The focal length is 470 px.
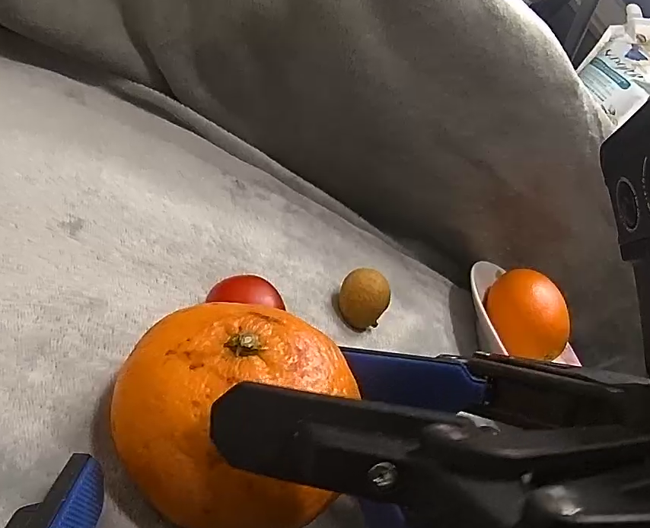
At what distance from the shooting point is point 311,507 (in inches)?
4.21

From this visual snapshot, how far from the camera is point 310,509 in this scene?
107 millimetres

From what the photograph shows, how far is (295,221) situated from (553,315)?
0.628ft

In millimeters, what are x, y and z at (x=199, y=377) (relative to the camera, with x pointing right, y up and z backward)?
(-30, -27, -106)

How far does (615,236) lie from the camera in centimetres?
37.1

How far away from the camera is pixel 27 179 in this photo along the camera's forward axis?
0.544 ft

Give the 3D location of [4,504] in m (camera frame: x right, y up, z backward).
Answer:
(-0.078, -0.058, -0.084)

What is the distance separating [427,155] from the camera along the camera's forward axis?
0.306 m

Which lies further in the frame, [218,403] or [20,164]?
[20,164]

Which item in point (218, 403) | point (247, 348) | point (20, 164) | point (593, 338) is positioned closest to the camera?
point (218, 403)

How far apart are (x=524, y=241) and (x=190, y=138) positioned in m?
0.267

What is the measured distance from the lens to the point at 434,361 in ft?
0.495

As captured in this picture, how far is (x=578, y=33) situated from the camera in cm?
36.3

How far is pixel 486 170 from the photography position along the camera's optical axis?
0.313 metres

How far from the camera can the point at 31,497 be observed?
90 millimetres

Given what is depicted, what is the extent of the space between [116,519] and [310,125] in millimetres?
255

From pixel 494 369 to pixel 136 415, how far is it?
0.110 meters

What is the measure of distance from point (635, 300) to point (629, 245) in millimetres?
374

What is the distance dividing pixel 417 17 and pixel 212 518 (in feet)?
0.886

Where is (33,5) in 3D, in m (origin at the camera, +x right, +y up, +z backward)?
(-0.153, 0.158, -0.201)

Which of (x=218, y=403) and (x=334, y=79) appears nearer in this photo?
(x=218, y=403)

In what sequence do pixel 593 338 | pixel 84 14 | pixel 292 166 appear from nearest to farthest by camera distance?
pixel 84 14 < pixel 292 166 < pixel 593 338

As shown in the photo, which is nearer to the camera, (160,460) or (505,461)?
(505,461)
